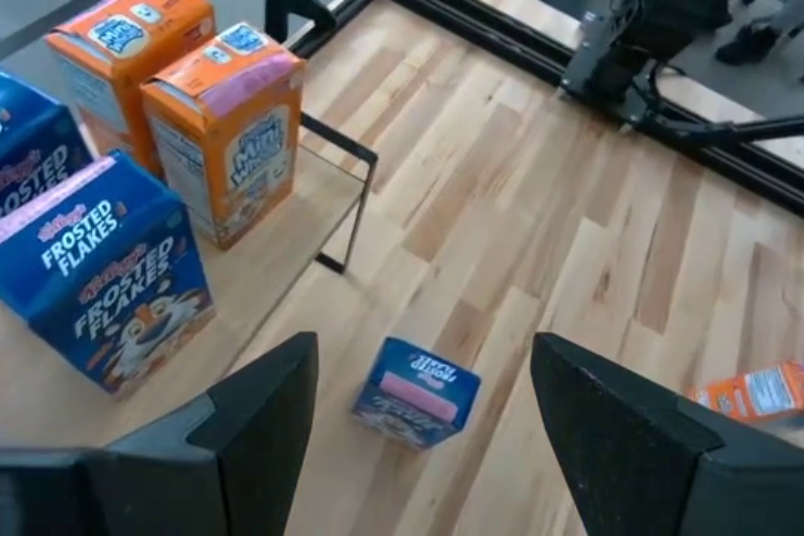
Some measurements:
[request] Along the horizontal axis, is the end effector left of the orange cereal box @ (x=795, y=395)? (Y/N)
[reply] Y
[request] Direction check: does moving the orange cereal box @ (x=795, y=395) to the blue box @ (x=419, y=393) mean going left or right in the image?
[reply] left
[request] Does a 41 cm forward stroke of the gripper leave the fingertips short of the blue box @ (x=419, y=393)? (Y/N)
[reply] N
